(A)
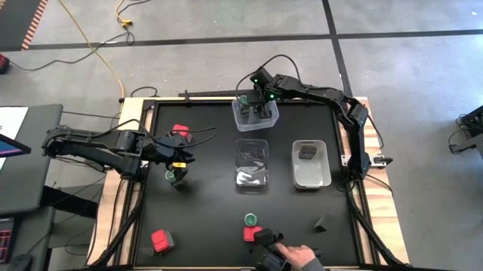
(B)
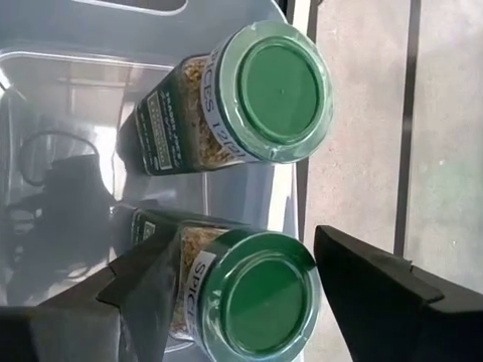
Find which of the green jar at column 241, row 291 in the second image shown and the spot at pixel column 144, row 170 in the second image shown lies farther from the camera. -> spot at pixel column 144, row 170 in the second image shown
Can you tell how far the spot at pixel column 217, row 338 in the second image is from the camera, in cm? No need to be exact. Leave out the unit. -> 9
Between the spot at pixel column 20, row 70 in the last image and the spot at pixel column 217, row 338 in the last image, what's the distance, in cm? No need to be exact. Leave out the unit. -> 16
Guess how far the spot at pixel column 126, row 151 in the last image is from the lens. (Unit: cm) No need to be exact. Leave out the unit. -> 18
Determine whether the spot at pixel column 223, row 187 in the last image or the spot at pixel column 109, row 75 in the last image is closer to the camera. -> spot at pixel column 109, row 75 in the last image
